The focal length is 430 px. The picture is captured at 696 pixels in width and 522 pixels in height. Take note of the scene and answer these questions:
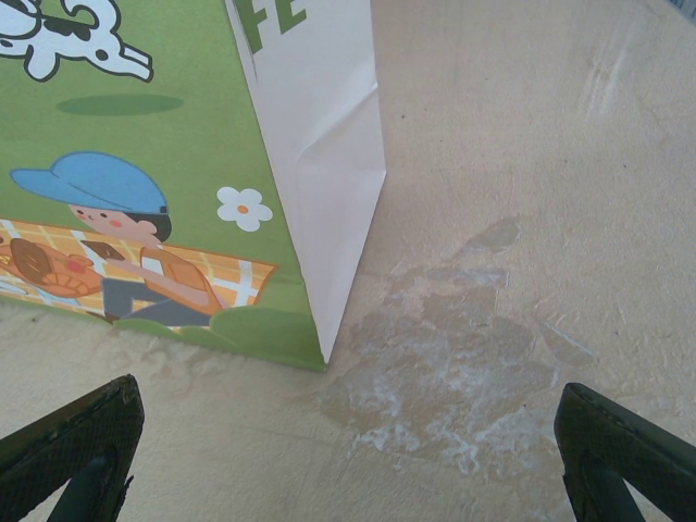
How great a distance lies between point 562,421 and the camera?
0.294ft

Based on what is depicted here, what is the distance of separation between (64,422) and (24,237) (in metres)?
0.08

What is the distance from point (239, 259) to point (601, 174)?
17.7cm

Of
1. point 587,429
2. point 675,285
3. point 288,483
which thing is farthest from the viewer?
point 675,285

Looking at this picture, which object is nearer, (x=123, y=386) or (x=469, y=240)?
(x=123, y=386)

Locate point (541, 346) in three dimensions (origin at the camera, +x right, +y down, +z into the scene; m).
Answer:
(0.071, 0.032, 0.155)

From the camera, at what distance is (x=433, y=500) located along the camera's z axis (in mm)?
131

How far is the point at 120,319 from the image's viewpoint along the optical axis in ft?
0.56

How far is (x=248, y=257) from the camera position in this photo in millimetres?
114

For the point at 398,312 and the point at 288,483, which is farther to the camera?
the point at 398,312

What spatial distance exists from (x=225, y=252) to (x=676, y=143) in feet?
0.73

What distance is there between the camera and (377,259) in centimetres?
18.8

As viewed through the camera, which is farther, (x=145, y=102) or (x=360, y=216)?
(x=360, y=216)

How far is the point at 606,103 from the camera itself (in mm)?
231

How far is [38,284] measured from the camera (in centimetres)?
15.7

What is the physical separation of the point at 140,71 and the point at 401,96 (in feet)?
0.67

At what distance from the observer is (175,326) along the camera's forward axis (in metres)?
0.16

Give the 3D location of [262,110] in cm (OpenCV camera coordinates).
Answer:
(-1.6, -2.9, 8.4)

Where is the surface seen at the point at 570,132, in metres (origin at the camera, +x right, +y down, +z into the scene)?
(0.117, -0.066, 0.221)

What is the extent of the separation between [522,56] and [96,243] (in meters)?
0.27

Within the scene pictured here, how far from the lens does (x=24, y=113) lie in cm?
9.1

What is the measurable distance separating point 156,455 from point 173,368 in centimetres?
3.2

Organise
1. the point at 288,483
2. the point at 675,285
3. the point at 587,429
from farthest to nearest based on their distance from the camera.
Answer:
the point at 675,285 > the point at 288,483 > the point at 587,429
